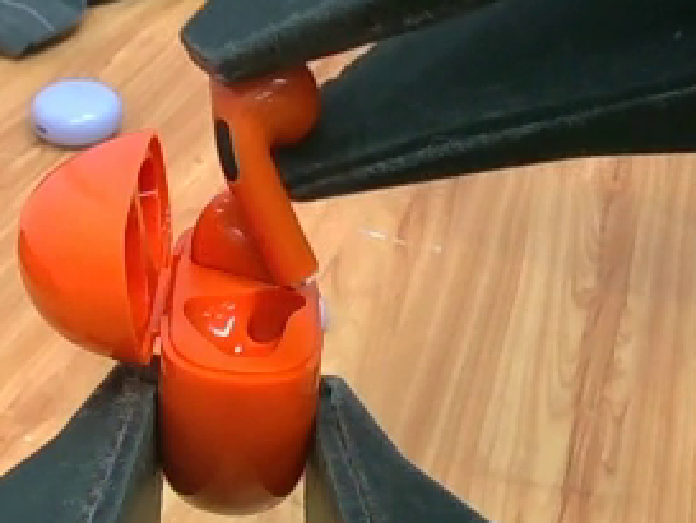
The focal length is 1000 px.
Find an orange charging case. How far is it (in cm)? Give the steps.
Position in the image: (192, 304)
Opposite edges: (71, 160), (302, 465)
Size in pixels = √((302 − 71)² + (465 − 160)²) = 383 px
Physical size ≈ 4.8 cm
Depth = focal length × physical size / size in pixels = 1000 × 4.8 / 383 = 12.5 cm
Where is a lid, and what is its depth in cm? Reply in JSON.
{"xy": [98, 223], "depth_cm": 11.8}
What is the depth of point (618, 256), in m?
0.480
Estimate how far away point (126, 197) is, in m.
0.121
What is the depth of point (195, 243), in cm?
13.5
